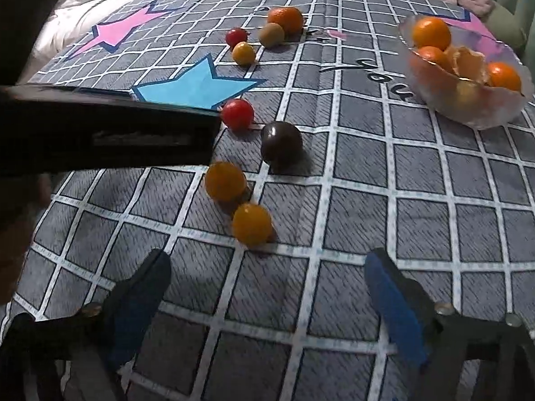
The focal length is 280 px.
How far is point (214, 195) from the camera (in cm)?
14.5
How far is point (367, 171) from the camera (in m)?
0.157
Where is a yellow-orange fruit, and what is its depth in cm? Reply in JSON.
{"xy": [252, 222], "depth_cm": 12.9}
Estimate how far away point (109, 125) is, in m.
0.071
